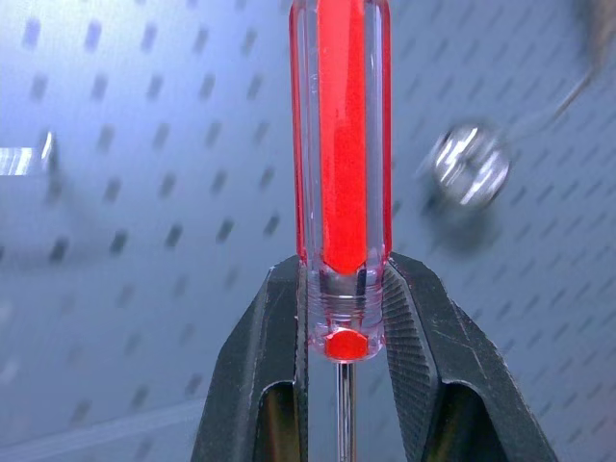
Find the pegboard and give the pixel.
(145, 144)
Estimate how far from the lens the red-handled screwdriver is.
About 87 millimeters.
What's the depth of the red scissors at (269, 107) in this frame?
Not in this picture.
